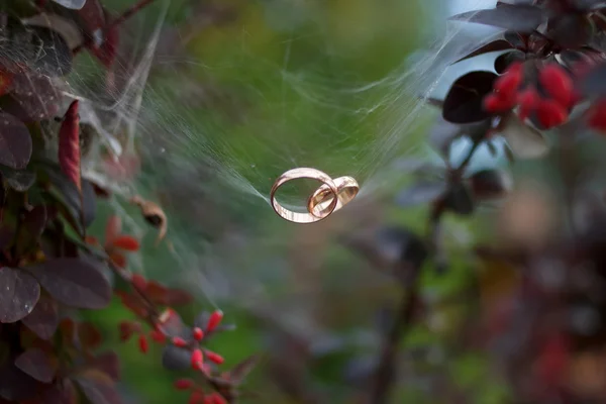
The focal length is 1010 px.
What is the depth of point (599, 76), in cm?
24.7
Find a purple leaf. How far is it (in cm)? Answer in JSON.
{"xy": [506, 17], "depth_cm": 29.3}
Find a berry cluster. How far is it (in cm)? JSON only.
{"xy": [534, 95], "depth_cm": 27.9}
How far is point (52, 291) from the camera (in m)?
0.32
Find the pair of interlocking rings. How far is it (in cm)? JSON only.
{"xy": [318, 197], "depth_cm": 31.0}
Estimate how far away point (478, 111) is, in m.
0.33
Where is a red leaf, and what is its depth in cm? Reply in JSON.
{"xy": [70, 144], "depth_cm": 32.1}
